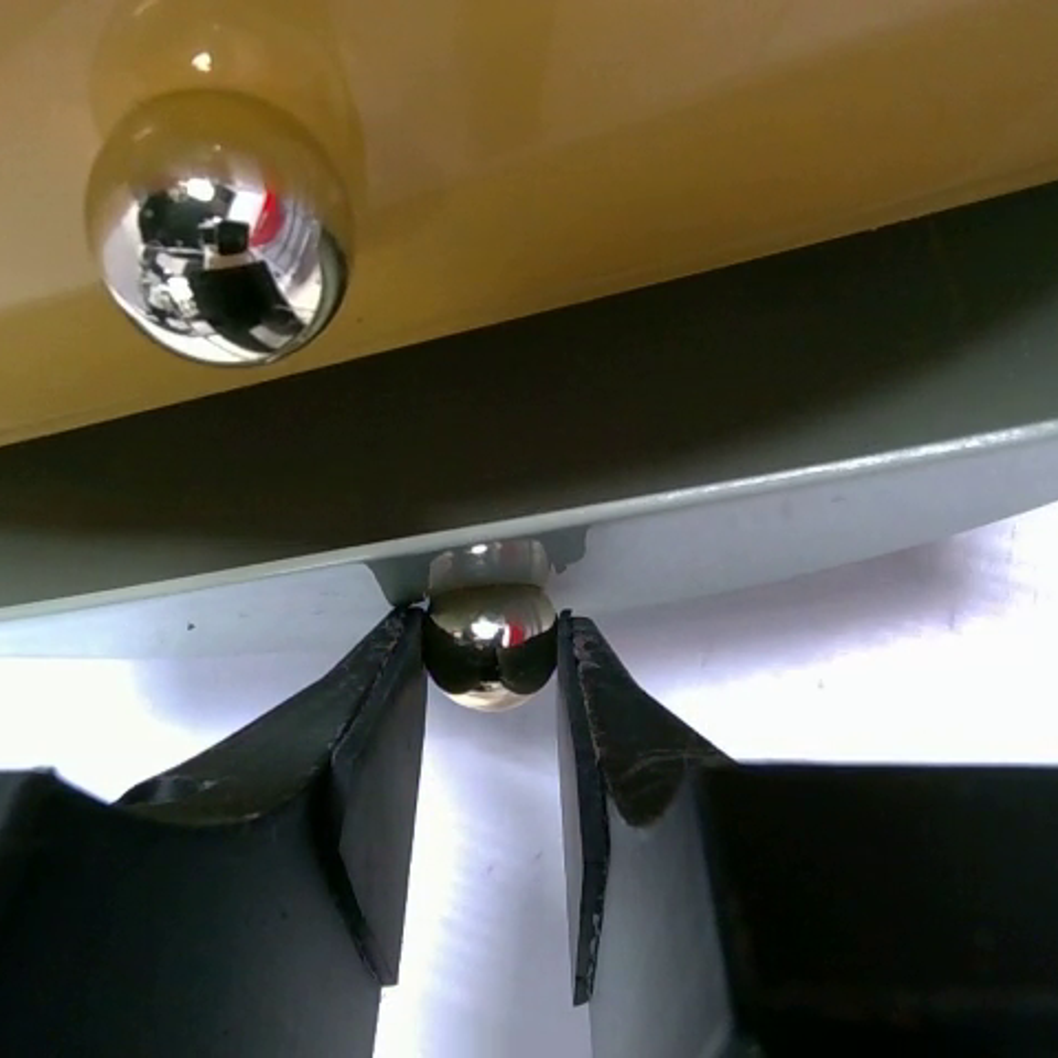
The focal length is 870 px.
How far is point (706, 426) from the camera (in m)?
0.107
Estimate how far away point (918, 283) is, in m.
0.104
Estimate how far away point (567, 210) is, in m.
0.095
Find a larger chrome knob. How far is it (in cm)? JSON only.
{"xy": [214, 197], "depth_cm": 7.2}
